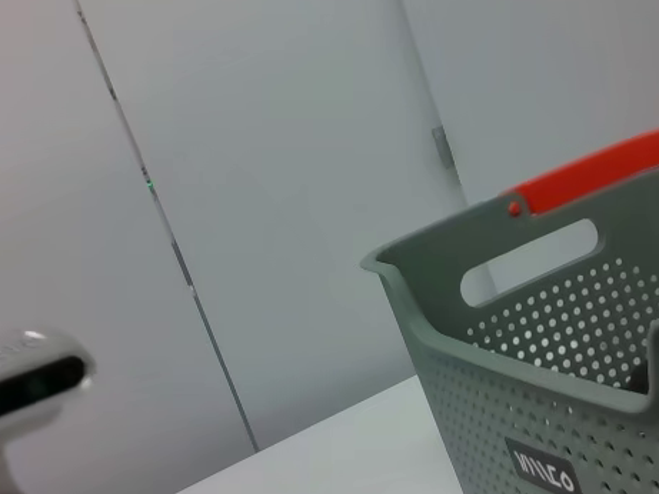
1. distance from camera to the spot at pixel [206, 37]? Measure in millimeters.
833 mm
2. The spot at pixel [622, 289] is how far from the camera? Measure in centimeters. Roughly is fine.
60 cm
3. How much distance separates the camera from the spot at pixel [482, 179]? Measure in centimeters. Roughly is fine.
87 cm
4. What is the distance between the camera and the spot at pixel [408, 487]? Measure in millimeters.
663 mm
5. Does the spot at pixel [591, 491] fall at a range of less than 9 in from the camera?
No
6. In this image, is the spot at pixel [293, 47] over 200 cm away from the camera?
No
